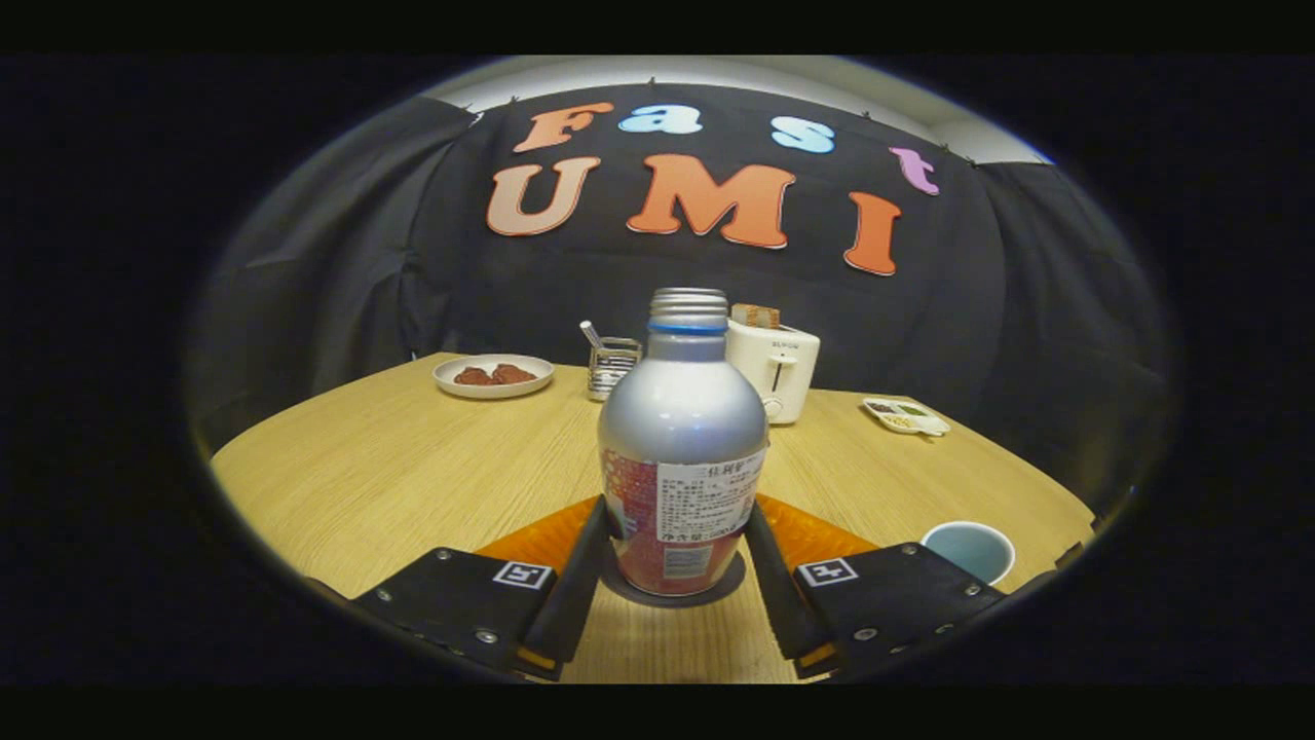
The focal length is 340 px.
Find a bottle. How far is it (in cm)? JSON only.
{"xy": [682, 419], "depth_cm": 9.8}
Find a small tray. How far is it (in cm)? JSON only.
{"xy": [906, 417], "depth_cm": 48.3}
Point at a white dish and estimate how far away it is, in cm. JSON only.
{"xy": [536, 366], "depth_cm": 58.3}
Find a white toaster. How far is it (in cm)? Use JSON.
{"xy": [768, 353], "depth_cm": 40.3}
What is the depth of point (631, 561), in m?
0.125
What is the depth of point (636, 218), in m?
0.666
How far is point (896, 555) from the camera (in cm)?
6.8
